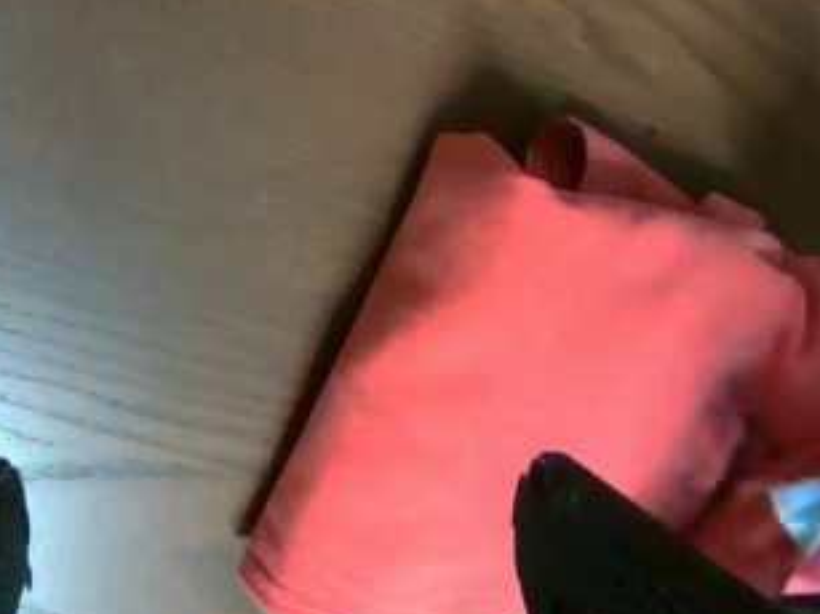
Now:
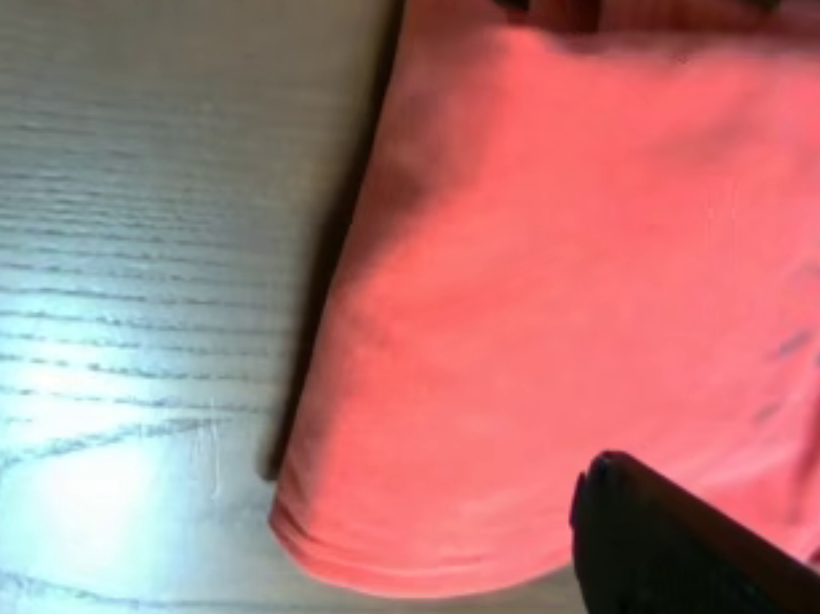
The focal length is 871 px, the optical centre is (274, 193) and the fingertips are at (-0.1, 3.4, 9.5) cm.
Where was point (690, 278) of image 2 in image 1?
[624, 399]
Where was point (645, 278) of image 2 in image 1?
[591, 393]
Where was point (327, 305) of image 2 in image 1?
[330, 378]
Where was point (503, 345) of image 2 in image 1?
[473, 432]
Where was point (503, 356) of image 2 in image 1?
[472, 441]
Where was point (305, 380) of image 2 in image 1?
[296, 443]
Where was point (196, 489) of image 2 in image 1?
[175, 533]
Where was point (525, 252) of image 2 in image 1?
[503, 355]
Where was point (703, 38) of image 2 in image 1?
[655, 209]
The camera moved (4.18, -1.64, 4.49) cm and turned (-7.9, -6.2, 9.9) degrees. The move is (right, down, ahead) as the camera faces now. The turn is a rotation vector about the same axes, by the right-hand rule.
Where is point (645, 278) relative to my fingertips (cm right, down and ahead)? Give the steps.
In image 1: (591, 393)
Lens distortion: small
Without the rotation = (591, 393) rotated by (7.9, 6.2, -9.9) degrees = (716, 210)
Parallax in x = 716 - 645 = 71 px
Pixels from centre = 716 - 274 = 442 px
Depth = (focal length * move right - pixels from centre * move ahead) / parallax = (871 * 4.18 - 442 * 4.49) / 71 = (3640.78 - 1984.58) / 71 = 1656.2 / 71 = 23.3 cm
Right of the camera = (x - centre x) * depth / focal length = (645 - 274) * 23.3 / 871 = 9.9 cm
Down from the camera = (y - centre y) * depth / focal length = (278 - 193) * 23.3 / 871 = 2.3 cm
Offset = (right, down, depth) - fingertips = (9.9, 2.3, 23.3) - (-0.1, 3.4, 9.5) = (10.0, -1.1, 13.8) cm
Between the fingers? no
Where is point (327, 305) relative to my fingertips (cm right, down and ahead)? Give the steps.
In image 1: (330, 378)
Lens distortion: small
Without the rotation = (330, 378) rotated by (7.9, 6.2, -9.9) degrees = (444, 237)
Parallax in x = 444 - 327 = 117 px
Pixels from centre = 444 - 274 = 170 px
Depth = (focal length * move right - pixels from centre * move ahead) / parallax = (871 * 4.18 - 170 * 4.49) / 117 = (3640.78 - 763.3) / 117 = 2877.48 / 117 = 24.6 cm
Right of the camera = (x - centre x) * depth / focal length = (327 - 274) * 24.6 / 871 = 1.5 cm
Down from the camera = (y - centre y) * depth / focal length = (305 - 193) * 24.6 / 871 = 3.2 cm
Offset = (right, down, depth) - fingertips = (1.5, 3.2, 24.6) - (-0.1, 3.4, 9.5) = (1.6, -0.2, 15.1) cm
Between the fingers? no
